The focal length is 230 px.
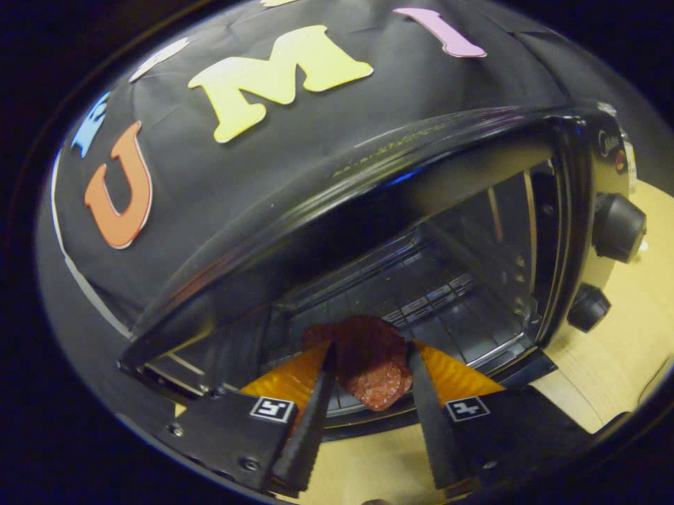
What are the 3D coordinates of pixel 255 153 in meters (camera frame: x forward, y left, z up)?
(0.402, 0.178, 0.231)

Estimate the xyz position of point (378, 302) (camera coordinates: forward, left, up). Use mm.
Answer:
(216, -40, -57)

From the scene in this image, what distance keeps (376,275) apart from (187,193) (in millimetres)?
461

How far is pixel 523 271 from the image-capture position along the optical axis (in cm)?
9.4

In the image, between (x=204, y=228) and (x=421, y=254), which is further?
(x=204, y=228)

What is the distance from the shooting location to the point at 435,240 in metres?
0.231

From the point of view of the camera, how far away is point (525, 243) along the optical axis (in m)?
0.083

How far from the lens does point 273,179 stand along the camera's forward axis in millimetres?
423

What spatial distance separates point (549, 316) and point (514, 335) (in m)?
0.036

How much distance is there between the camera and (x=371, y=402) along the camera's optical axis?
0.347ft

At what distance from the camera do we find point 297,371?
0.103 m

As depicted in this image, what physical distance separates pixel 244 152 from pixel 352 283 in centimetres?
37.8

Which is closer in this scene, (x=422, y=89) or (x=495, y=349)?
(x=495, y=349)

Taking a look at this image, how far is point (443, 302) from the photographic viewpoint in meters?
0.171

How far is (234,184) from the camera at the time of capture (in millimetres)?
419

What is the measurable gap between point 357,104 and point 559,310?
1.646 ft

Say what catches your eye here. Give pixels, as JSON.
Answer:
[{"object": "pale wooden counter", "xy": [649, 330]}]

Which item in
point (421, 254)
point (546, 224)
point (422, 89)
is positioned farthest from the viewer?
point (422, 89)
